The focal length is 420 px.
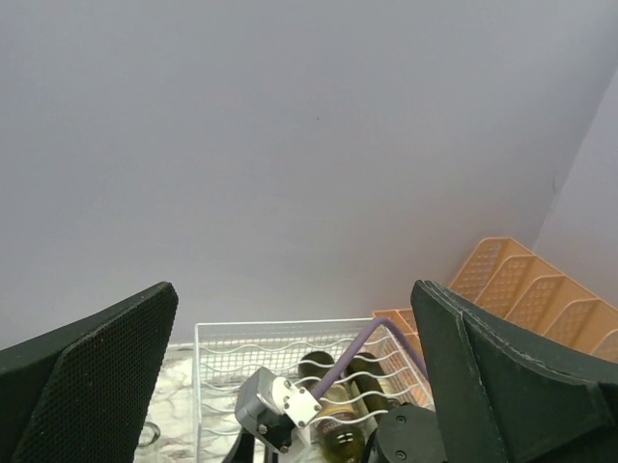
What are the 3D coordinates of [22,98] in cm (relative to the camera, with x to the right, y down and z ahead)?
(-40.5, -18.8, 59.4)

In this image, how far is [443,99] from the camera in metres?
0.771

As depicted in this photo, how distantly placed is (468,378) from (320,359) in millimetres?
715

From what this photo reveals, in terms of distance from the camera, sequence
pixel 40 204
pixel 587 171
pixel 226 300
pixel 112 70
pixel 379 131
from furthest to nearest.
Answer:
pixel 587 171, pixel 226 300, pixel 379 131, pixel 40 204, pixel 112 70

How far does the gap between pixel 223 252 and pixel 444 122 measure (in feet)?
1.601

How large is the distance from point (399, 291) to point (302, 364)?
0.305m

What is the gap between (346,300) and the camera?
3.065 feet

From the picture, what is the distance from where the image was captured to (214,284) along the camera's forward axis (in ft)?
2.701

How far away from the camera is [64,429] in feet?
0.267

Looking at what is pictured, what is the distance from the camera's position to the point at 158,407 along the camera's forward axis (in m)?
0.724

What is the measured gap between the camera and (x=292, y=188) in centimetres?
77.1

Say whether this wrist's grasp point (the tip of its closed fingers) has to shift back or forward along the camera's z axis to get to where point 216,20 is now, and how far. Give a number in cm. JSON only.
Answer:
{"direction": "forward", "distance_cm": 45.9}

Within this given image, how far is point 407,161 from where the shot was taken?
2.662ft

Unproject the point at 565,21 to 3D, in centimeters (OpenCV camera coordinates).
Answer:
(47.4, -38.8, 76.3)

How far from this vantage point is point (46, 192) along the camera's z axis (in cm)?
66.3

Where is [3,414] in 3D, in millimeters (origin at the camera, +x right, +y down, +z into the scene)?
(-48, 29, 66)

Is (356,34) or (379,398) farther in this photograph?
(379,398)

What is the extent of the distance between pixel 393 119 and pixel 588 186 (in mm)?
501

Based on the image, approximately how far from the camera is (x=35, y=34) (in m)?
0.561

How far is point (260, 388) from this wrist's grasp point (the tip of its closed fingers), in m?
0.142

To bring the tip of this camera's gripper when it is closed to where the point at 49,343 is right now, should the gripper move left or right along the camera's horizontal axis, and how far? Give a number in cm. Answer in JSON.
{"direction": "left", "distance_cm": 5.0}

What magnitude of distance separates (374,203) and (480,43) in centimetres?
34.2

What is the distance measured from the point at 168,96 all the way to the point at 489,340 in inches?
25.60

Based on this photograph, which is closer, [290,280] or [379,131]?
[379,131]

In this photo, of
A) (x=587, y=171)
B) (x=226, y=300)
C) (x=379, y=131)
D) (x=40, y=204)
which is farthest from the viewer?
(x=587, y=171)

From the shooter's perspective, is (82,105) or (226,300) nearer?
(82,105)

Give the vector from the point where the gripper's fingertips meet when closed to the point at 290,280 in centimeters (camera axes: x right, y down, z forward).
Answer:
(-3.3, 8.0, 71.9)
